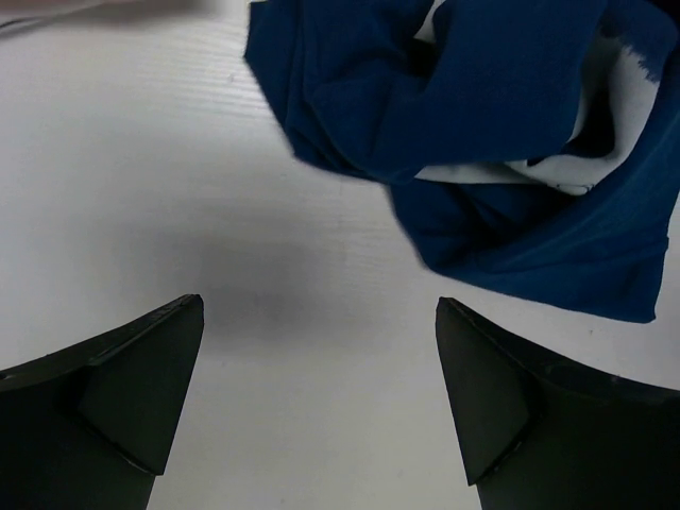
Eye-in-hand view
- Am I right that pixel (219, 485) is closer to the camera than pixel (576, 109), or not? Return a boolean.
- False
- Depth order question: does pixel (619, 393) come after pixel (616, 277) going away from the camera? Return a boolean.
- False
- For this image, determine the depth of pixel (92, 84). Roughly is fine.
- 22cm.
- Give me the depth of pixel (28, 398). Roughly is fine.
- 7cm.
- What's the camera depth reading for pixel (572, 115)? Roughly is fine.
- 16cm.
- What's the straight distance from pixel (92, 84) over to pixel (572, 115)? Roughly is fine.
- 23cm.
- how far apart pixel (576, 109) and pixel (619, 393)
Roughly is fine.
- 13cm.
